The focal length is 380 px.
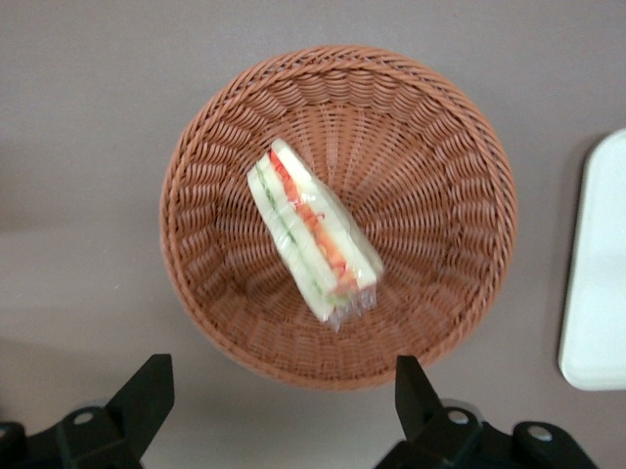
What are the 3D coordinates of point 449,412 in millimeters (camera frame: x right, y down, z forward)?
(37, 49, 106)

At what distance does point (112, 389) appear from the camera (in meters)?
0.419

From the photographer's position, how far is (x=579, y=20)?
1.034ft

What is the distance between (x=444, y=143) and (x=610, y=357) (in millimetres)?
300

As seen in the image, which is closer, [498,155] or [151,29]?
[498,155]

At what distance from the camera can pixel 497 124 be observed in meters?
0.338

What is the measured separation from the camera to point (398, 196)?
345mm

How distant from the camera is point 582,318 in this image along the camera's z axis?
386 millimetres

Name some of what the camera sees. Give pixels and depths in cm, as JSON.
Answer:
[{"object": "wrapped sandwich", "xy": [313, 232], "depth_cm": 26.2}, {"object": "basket", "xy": [429, 195], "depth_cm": 34.5}]

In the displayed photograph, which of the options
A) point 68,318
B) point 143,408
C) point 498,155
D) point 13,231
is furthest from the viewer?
point 68,318

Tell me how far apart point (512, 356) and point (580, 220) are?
0.155 metres

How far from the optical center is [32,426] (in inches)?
17.05

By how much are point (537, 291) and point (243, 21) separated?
1.234ft

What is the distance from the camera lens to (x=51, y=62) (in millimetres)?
328

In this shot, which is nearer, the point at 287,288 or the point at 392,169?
the point at 392,169

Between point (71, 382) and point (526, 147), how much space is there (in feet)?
1.729

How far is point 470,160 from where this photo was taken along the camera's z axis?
1.004 feet

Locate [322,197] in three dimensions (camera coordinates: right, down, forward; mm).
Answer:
(5, -30, 269)
